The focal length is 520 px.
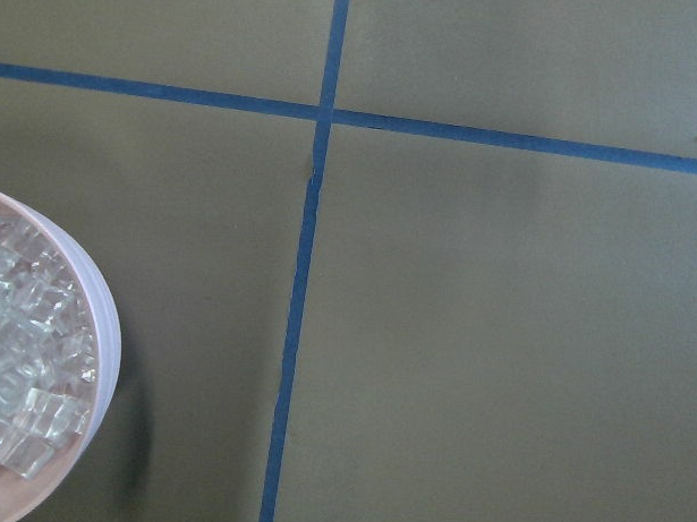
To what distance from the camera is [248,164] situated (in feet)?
1.205

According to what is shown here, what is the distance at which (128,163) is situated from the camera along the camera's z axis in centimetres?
36.9

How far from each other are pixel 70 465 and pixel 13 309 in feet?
0.336

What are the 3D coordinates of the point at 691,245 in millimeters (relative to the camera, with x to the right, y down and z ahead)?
(239, -11, 364)

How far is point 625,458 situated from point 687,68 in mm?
275

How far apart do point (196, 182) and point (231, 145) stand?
3.6 centimetres

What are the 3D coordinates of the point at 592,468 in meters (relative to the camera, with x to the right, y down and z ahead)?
(0.171, 0.146, 0.369)

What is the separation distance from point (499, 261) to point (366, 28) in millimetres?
186

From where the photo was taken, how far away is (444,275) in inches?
14.46

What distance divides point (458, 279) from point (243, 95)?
0.198 m

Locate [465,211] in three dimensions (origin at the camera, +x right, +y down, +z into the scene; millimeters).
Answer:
(82, -35, 366)

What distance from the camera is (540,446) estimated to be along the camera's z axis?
369 mm

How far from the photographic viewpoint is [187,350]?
37.2cm

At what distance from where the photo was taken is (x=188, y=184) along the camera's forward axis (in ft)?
1.208

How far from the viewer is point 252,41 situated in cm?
36.5

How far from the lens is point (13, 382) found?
0.315 metres

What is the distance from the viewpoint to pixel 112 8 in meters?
0.366

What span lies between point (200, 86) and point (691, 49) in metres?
0.343
